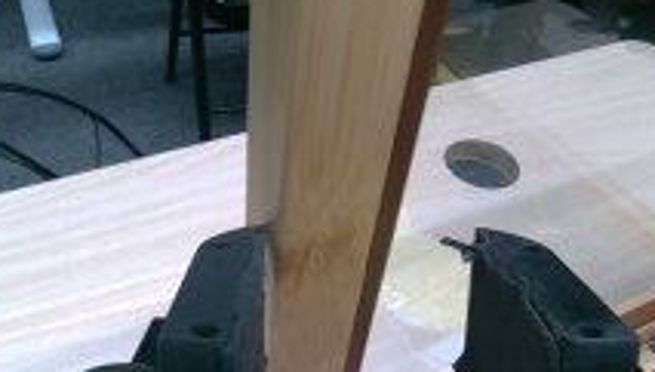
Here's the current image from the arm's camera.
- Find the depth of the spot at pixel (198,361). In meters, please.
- approx. 0.07 m
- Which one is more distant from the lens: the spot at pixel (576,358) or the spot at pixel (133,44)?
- the spot at pixel (133,44)
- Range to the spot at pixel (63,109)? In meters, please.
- approx. 1.45 m
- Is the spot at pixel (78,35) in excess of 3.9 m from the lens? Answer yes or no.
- no
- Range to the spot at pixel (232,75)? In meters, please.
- approx. 1.61 m
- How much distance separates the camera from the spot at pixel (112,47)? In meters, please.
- approx. 1.65 m
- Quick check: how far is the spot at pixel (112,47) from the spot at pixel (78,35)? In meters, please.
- approx. 0.10 m
